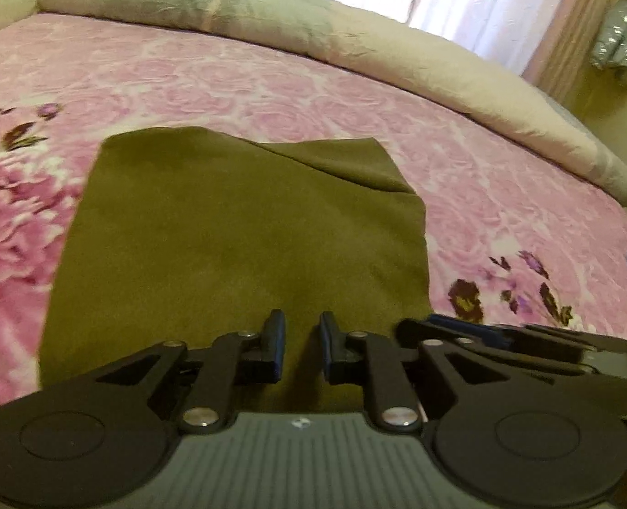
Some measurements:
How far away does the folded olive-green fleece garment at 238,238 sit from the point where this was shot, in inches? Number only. 7.0
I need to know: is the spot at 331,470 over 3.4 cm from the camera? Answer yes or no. yes
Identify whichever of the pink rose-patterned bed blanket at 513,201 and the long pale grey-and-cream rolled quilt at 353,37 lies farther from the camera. long pale grey-and-cream rolled quilt
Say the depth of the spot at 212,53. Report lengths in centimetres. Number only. 51.5
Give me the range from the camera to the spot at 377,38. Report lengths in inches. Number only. 24.6
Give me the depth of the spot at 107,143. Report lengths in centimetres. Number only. 19.5
